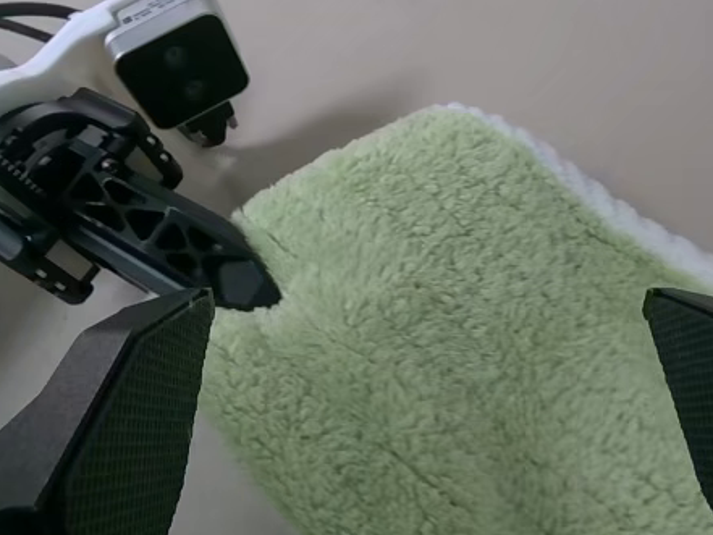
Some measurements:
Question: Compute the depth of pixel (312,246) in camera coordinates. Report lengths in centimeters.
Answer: 17.4 centimeters from the camera.

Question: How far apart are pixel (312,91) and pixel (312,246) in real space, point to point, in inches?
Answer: Looks like 3.7 inches.

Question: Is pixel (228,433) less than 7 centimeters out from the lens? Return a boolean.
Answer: false

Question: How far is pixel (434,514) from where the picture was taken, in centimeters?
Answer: Somewhere near 13.7 centimeters.

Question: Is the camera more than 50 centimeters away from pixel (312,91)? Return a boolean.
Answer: false

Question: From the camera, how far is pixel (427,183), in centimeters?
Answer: Looks like 17.5 centimeters.

